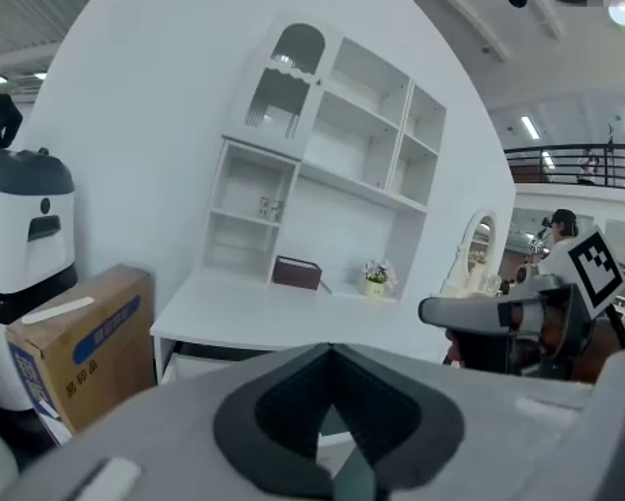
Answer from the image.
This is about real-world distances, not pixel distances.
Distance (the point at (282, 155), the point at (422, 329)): 0.86 m
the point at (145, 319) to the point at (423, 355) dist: 1.12 m
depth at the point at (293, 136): 0.67 m
